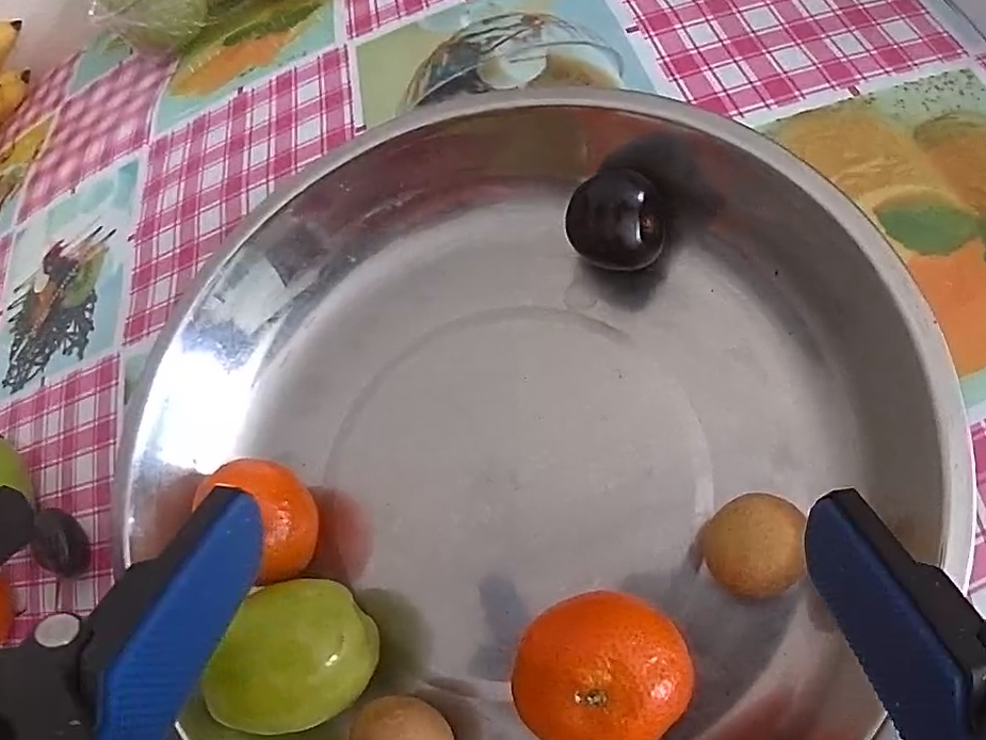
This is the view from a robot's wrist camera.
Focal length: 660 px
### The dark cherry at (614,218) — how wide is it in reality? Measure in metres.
The dark cherry at (614,218): about 0.028 m.

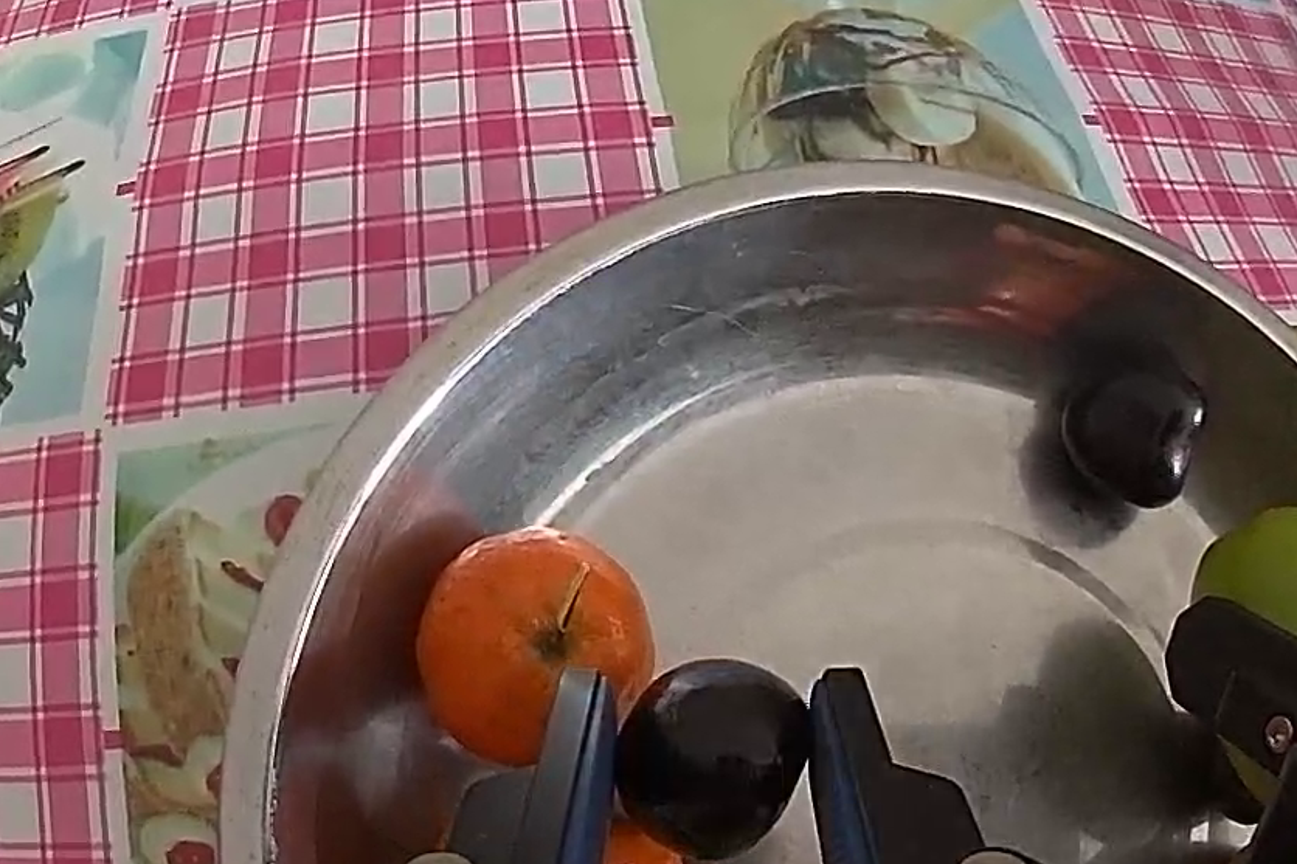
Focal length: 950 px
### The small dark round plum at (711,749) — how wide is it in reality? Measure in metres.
The small dark round plum at (711,749): about 0.023 m.

